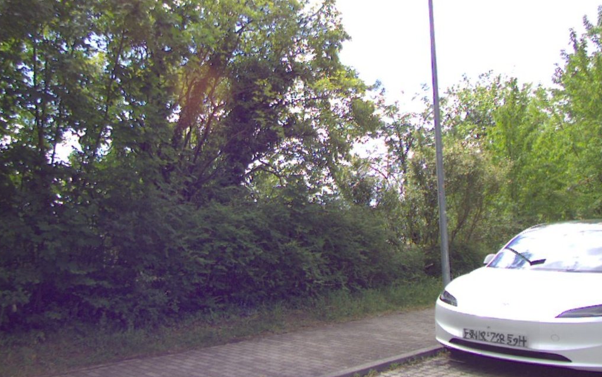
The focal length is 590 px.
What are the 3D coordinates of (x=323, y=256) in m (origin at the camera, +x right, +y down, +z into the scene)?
(0.36, 1.09, 9.78)

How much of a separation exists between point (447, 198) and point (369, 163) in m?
4.37

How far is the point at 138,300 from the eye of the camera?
6945mm

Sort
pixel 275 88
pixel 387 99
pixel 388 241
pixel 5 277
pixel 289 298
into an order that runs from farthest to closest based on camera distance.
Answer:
1. pixel 387 99
2. pixel 388 241
3. pixel 275 88
4. pixel 289 298
5. pixel 5 277

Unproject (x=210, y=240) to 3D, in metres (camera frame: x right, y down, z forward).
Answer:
(-1.22, 0.67, 7.83)

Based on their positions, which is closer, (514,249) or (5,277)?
(5,277)

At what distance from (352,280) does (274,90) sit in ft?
11.1

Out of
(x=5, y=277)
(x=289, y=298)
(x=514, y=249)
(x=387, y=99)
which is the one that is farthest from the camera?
(x=387, y=99)

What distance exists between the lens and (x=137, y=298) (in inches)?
274

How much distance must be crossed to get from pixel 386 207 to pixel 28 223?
769 centimetres

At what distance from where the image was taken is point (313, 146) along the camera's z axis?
9.57 m

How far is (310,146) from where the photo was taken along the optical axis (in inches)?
371

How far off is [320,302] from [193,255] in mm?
2456

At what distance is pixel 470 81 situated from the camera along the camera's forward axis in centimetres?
5416

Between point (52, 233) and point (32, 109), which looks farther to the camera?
point (32, 109)

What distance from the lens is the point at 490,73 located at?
177 ft

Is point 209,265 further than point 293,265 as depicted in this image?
No

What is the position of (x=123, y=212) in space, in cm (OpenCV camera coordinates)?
(-214, 27, 684)

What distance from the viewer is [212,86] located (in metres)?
10.4

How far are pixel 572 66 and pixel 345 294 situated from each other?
14.9m

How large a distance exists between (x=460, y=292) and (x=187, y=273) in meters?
3.44

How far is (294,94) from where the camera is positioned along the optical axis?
10.6 meters

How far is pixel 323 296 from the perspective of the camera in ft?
30.1
